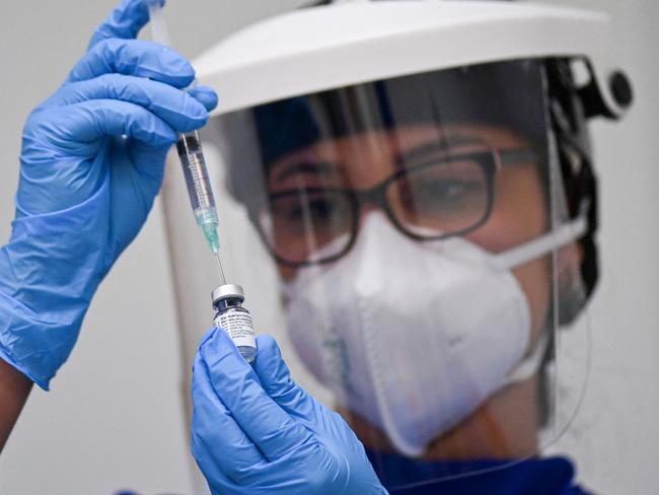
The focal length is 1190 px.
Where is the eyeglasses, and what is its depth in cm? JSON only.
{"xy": [397, 196], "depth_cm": 60.1}
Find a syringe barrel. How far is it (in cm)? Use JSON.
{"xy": [196, 171], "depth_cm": 51.8}
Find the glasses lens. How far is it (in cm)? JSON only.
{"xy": [442, 196], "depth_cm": 60.3}
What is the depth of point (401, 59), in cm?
56.4
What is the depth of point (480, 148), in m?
0.607
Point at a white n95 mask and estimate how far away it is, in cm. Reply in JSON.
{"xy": [417, 328], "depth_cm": 59.2}
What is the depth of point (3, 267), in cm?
54.0
